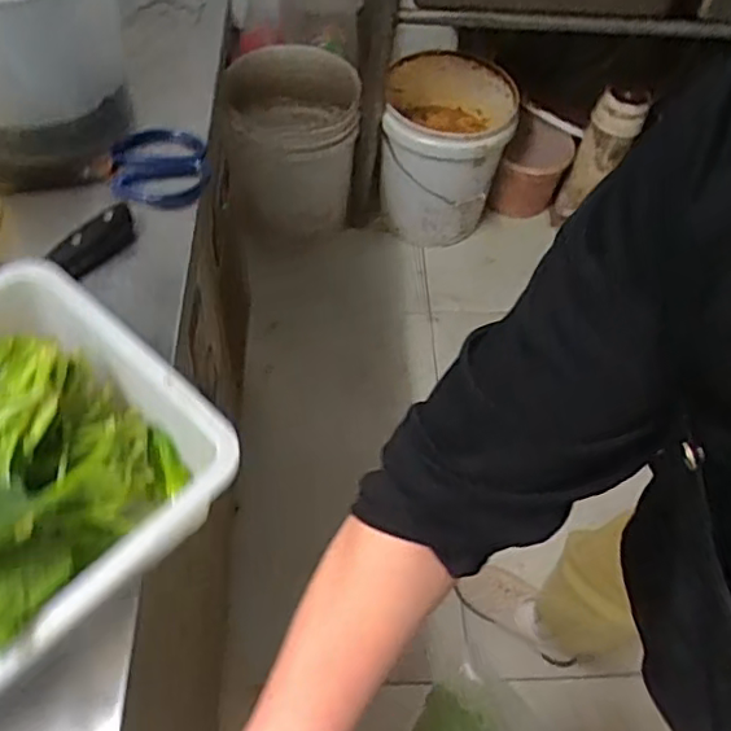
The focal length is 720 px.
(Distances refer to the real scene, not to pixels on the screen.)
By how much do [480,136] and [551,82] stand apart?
0.429m

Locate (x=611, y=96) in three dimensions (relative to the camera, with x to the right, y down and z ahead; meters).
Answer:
(0.522, -0.572, 1.530)

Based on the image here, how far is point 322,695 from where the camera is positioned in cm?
41.1

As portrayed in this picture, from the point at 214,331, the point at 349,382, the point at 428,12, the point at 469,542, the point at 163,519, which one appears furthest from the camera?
the point at 349,382

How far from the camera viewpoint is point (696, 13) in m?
1.238

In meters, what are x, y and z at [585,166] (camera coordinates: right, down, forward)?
(0.510, -0.462, 1.672)

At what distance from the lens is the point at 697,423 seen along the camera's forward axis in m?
0.300

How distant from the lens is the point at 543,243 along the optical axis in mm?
1794

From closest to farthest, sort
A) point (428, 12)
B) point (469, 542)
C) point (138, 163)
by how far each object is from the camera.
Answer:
point (469, 542) < point (138, 163) < point (428, 12)

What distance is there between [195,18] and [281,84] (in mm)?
773

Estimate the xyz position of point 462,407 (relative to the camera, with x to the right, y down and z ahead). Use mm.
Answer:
(51, 22, 382)

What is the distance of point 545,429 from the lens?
347 mm

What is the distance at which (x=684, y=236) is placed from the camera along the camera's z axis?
27.0 centimetres

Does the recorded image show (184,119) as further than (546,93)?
No

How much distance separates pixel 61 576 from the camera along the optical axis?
1.367 feet

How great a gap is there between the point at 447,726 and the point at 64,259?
1.718 feet

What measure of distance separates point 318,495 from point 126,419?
105.9cm

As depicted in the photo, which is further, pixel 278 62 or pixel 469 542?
pixel 278 62

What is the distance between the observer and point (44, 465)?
1.558ft

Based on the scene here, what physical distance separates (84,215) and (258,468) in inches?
34.60

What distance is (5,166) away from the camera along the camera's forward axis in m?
0.724

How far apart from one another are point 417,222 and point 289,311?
372mm
